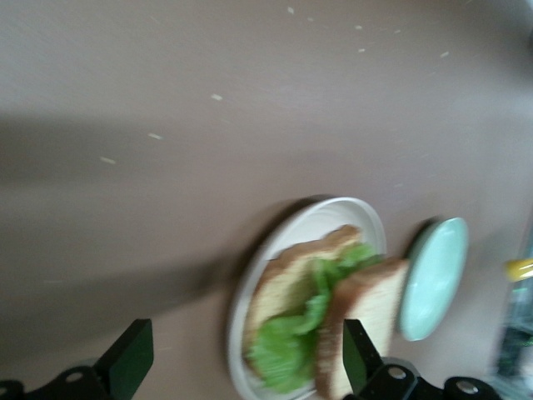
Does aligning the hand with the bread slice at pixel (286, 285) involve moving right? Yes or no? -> yes
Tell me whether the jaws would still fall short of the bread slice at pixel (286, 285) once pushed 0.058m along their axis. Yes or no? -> yes
